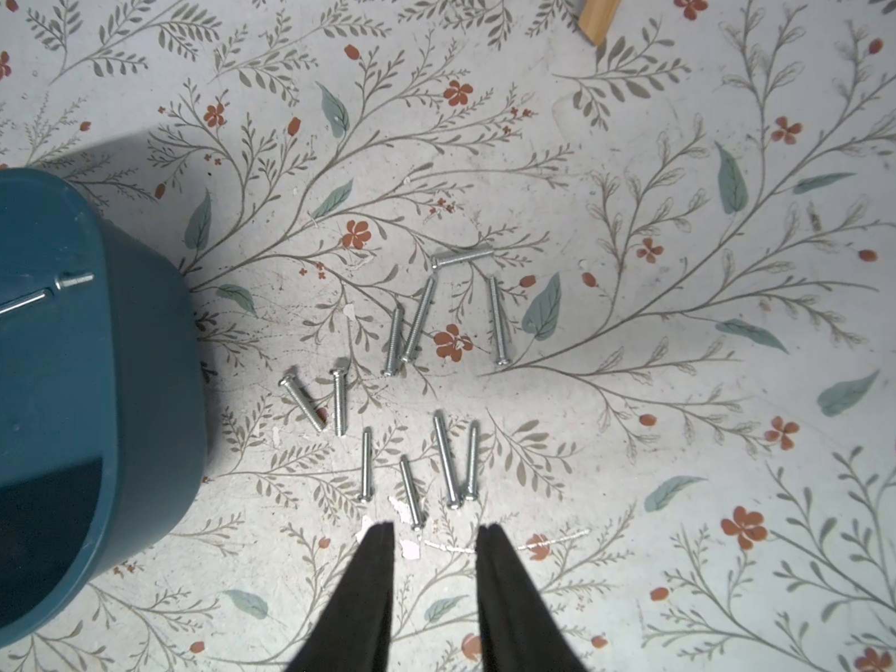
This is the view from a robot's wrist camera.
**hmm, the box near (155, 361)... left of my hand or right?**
Left

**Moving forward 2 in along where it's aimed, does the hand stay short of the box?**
Yes

